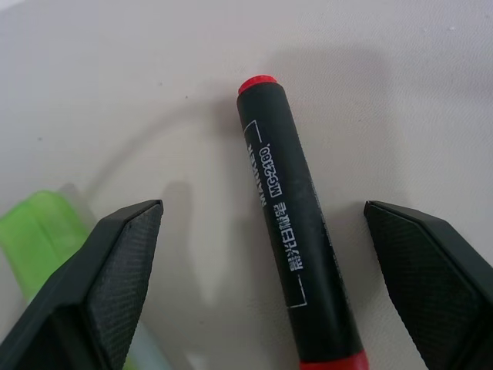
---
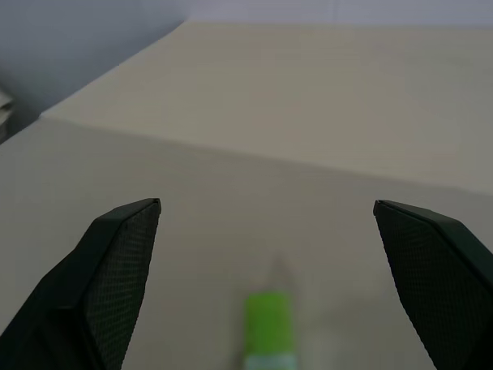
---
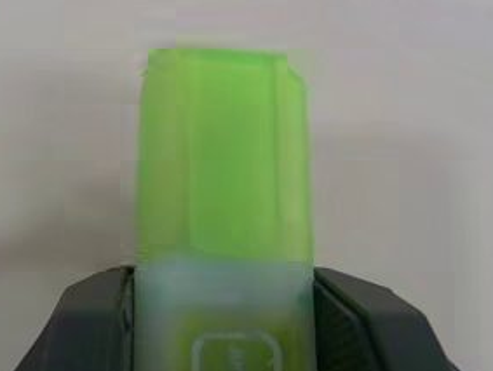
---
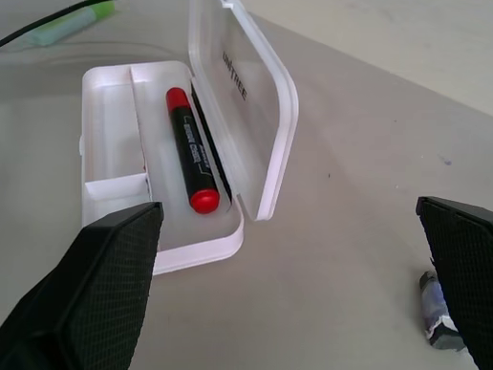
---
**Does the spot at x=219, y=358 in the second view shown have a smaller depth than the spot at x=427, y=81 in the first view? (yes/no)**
No.

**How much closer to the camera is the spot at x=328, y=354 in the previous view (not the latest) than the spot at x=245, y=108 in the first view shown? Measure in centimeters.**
2.5 centimetres.

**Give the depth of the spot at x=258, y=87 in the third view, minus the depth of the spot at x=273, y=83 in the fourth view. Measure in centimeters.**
-5.6 centimetres.

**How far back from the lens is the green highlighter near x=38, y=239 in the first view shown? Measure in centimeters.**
11.0 centimetres.

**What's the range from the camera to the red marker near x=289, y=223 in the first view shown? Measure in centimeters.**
9.3 centimetres.

